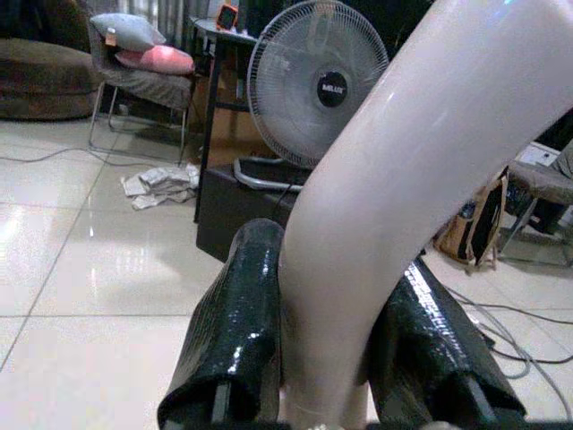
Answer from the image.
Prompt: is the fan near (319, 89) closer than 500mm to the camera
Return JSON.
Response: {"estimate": false}

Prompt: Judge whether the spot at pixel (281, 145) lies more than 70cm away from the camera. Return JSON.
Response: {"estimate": true}

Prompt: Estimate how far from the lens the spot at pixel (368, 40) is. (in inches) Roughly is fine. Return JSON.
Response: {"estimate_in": 38}

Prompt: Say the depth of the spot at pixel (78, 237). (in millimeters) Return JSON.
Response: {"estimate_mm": 1081}

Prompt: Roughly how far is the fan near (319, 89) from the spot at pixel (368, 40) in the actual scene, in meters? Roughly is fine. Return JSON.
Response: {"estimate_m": 0.19}

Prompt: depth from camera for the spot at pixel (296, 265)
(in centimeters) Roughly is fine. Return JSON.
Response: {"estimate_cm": 6}

